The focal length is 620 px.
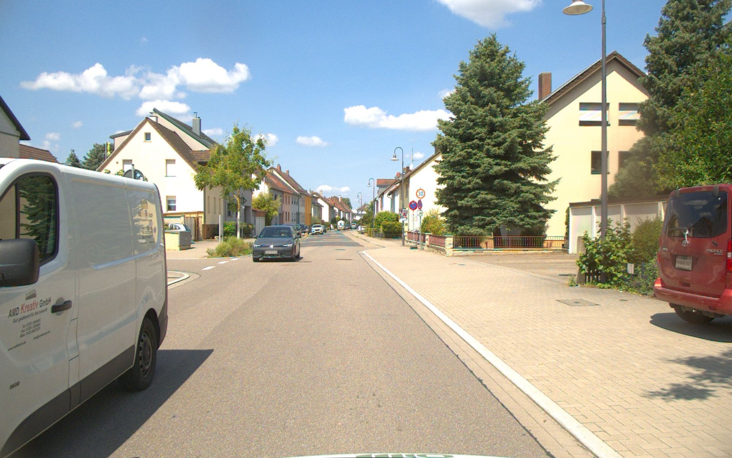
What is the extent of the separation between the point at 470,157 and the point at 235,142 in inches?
521

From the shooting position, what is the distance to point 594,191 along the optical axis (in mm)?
36983

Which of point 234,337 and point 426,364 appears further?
point 234,337

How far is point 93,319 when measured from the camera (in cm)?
446

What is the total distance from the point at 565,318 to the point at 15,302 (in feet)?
27.4

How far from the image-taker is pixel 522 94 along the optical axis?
31709 millimetres

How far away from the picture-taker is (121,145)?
174ft

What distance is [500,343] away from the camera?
317 inches

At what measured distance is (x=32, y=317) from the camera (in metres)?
3.55

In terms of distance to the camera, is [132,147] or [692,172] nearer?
[692,172]

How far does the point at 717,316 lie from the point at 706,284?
0.41 meters

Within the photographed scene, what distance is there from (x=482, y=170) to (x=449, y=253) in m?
4.25

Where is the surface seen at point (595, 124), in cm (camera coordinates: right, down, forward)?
(1339, -576, 3691)

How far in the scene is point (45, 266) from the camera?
350 centimetres

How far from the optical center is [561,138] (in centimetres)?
3690

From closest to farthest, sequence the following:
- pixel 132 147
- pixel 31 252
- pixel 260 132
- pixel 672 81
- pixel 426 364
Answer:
pixel 31 252 → pixel 426 364 → pixel 672 81 → pixel 260 132 → pixel 132 147

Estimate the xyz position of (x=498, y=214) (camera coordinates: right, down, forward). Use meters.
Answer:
(6.30, -0.53, 30.77)

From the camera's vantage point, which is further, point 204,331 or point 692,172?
point 692,172

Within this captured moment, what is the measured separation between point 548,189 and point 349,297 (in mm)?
26128

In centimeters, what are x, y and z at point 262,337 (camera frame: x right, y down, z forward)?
(-151, 148, 850)

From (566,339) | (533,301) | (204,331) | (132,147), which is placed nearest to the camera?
(566,339)

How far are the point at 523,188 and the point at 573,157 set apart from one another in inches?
323

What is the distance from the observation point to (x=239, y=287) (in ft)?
50.8
